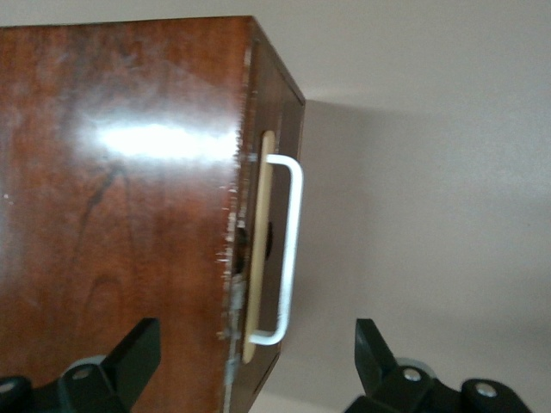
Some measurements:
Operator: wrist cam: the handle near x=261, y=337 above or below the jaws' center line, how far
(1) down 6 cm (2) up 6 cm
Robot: 1
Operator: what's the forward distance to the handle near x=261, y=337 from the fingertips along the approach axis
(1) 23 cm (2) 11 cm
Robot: 2
